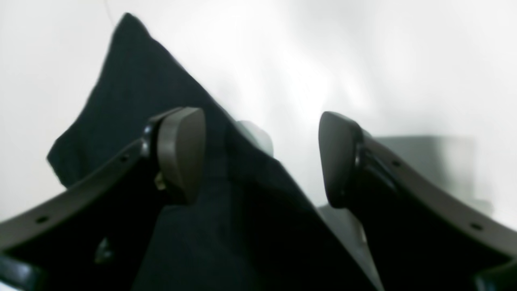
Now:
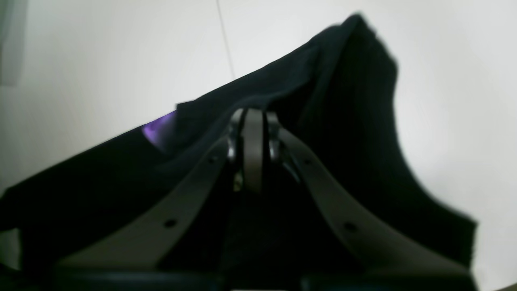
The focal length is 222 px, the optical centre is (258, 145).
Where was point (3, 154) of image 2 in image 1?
out of view
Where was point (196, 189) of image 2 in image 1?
on the gripper
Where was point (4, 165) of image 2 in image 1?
out of view
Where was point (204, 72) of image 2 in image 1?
out of view
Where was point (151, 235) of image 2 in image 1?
on the gripper
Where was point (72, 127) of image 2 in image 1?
out of view
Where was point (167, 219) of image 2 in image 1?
on the gripper
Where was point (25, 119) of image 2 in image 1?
out of view
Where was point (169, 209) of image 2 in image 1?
on the gripper
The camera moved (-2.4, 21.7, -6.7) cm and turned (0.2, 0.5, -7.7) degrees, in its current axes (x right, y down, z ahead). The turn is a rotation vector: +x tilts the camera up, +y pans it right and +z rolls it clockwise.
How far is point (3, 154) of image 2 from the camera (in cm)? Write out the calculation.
Same point in image 1: out of view, so can't triangulate
Depth by eye ≈ 44.2 cm
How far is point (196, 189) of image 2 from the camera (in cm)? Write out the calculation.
Same point in image 1: it moves with the camera, so can't triangulate
Depth by eye ≈ 7.2 cm
